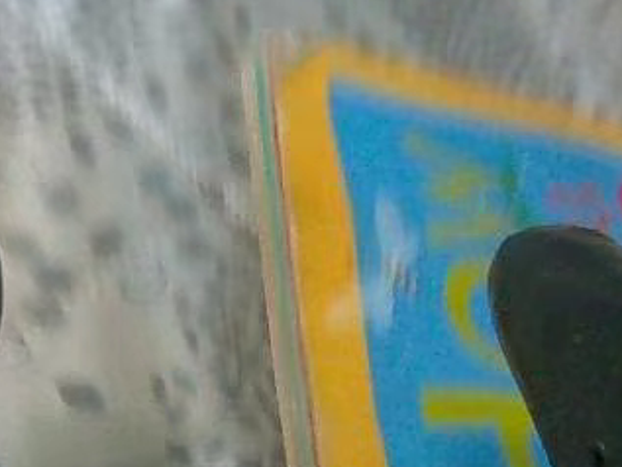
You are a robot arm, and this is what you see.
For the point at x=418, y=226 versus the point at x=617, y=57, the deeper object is the point at x=617, y=57.
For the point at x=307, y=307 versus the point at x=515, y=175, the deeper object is the point at x=515, y=175.
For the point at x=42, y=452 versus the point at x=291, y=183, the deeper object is the point at x=291, y=183.
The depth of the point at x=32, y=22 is 8.0 inches.
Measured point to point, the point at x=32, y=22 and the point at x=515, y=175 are 5.6 inches apart.
